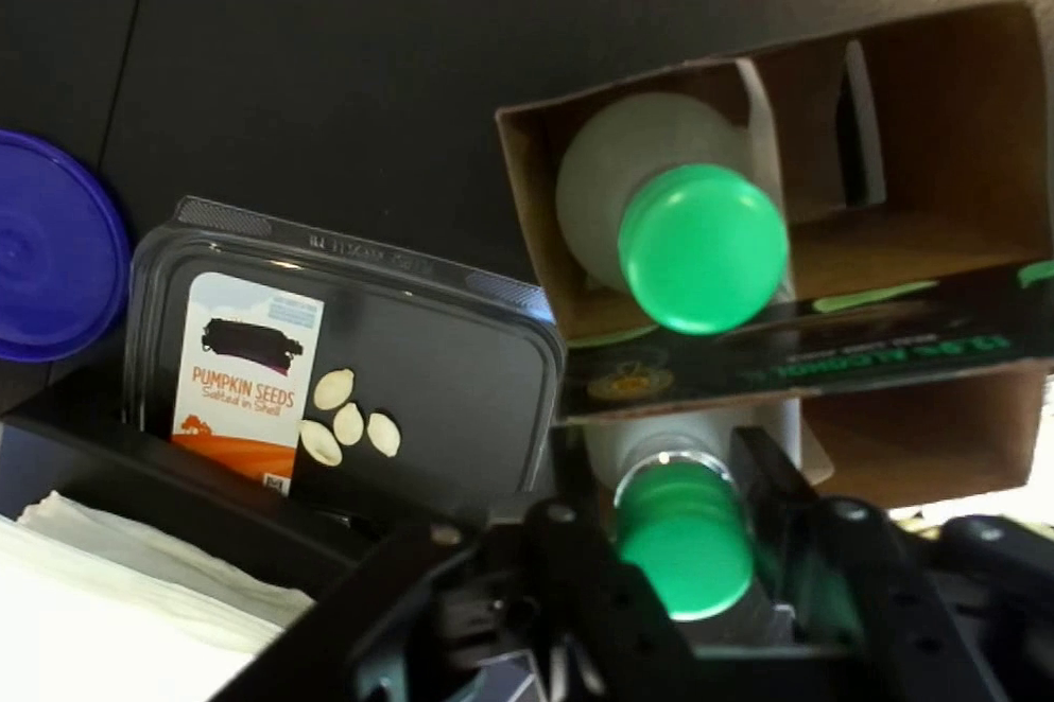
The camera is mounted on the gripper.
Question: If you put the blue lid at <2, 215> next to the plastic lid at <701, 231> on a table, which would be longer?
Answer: blue lid

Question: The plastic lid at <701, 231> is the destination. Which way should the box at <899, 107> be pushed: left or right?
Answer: left

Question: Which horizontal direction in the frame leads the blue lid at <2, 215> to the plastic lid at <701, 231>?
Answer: right

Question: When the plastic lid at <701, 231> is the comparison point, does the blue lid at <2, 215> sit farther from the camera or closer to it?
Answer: farther

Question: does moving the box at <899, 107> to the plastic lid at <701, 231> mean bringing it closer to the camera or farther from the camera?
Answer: closer

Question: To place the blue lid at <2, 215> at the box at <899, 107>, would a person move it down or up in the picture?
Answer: up

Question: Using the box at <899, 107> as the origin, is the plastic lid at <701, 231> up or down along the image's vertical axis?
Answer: down

